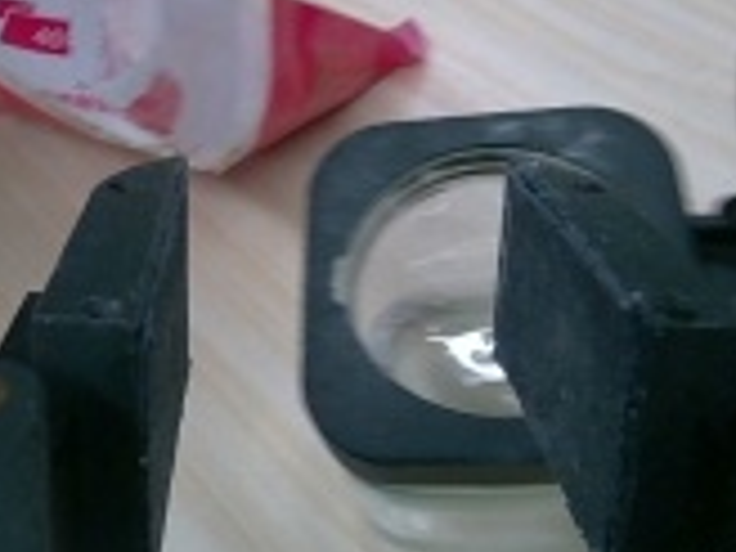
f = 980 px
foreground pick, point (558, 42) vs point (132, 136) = point (132, 136)
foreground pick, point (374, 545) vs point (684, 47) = point (374, 545)
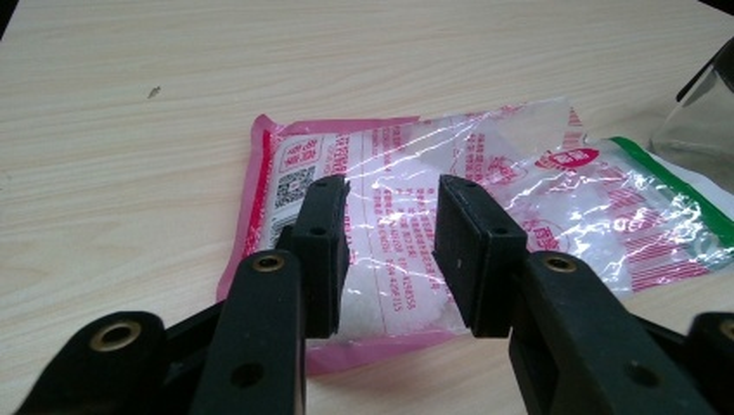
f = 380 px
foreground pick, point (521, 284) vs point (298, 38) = point (521, 284)
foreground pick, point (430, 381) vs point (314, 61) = point (430, 381)
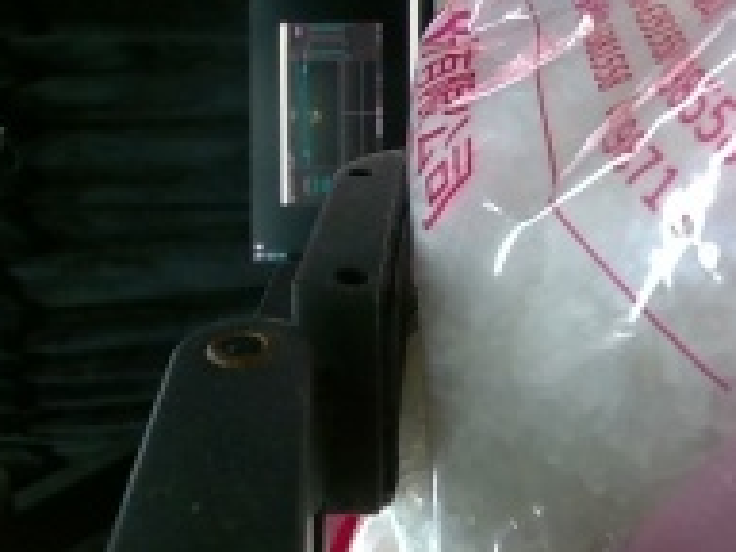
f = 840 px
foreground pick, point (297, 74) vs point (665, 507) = point (665, 507)
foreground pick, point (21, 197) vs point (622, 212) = point (622, 212)
